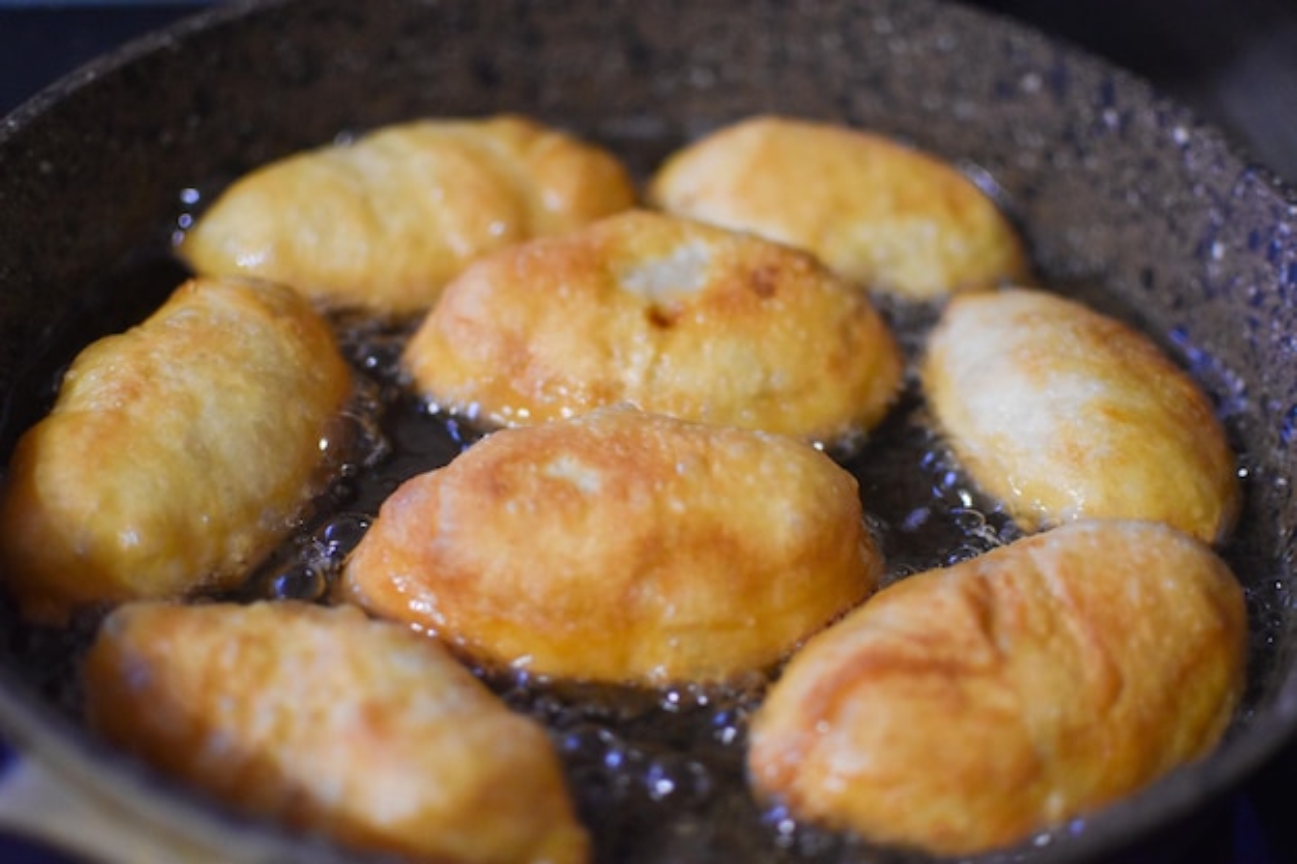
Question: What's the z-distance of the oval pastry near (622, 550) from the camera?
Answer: approx. 42.1 cm

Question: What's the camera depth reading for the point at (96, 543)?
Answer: approx. 42.9 cm

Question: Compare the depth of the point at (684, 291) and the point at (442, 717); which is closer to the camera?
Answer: the point at (442, 717)

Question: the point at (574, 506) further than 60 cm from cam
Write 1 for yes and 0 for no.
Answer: 0

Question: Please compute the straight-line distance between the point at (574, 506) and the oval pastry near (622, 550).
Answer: approx. 1.3 cm

